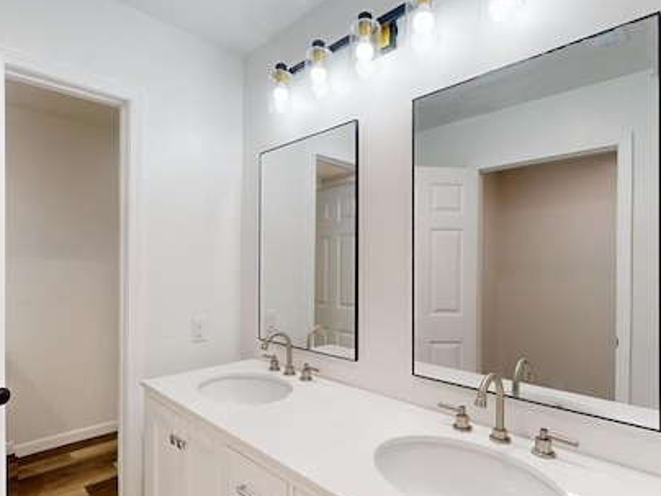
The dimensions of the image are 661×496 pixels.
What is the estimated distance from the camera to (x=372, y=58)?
150 centimetres

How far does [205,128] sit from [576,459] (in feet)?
6.40

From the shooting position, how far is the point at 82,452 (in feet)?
8.60

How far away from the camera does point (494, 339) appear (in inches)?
50.3

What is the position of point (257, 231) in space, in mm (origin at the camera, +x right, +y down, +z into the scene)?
(-378, -80, 2052)

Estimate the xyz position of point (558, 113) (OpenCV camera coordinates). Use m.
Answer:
(0.62, -0.37, 1.18)

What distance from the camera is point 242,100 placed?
2194 mm

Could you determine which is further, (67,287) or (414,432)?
(67,287)

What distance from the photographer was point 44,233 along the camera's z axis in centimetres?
268

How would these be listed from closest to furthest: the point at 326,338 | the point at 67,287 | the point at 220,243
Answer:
the point at 326,338, the point at 220,243, the point at 67,287

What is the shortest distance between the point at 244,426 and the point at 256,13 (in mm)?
1715

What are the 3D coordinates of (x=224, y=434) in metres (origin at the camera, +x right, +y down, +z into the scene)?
(-0.31, 0.55, 1.16)

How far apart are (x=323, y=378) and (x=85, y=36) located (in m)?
1.72

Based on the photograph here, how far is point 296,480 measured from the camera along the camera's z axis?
933mm

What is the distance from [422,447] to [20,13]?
2044mm

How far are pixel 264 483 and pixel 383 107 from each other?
4.29ft

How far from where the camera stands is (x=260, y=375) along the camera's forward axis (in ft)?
5.76

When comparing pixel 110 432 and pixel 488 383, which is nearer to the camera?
pixel 488 383

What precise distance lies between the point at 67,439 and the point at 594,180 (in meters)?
3.39

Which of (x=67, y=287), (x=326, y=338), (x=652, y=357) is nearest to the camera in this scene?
(x=652, y=357)

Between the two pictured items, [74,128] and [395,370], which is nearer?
[395,370]

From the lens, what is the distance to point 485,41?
1302 mm

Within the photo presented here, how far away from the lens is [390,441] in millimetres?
1110
